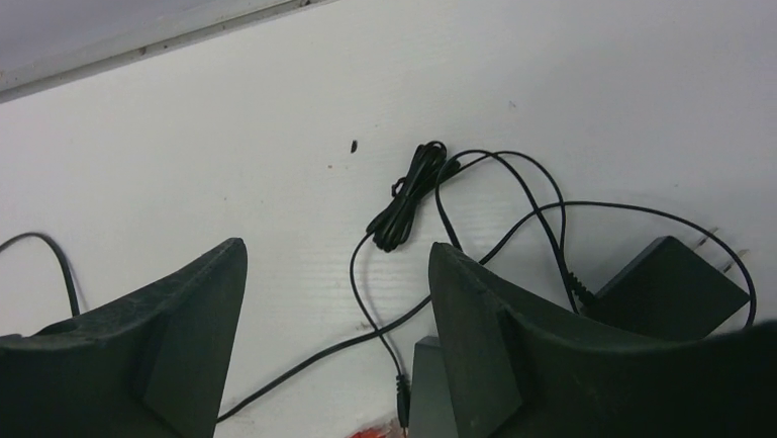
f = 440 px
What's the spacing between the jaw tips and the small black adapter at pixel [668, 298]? 13.9 centimeters.
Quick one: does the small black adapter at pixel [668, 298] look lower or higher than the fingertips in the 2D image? Lower.
